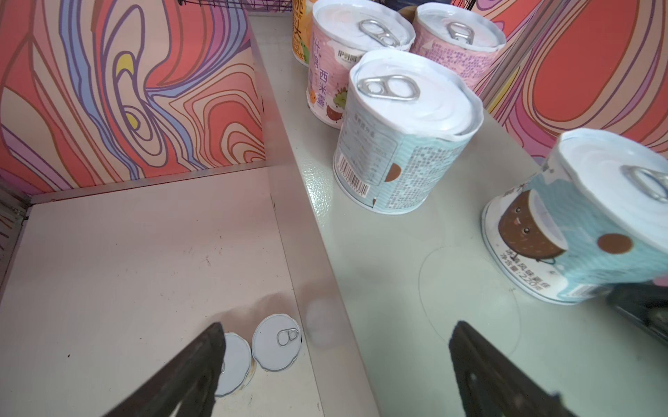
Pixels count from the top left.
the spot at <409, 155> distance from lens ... 118mm
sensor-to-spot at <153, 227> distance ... 484mm
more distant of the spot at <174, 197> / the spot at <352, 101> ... the spot at <174, 197>
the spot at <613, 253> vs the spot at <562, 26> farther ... the spot at <562, 26>
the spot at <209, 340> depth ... 84mm
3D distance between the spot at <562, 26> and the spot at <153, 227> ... 1023mm
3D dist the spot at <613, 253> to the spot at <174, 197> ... 648mm
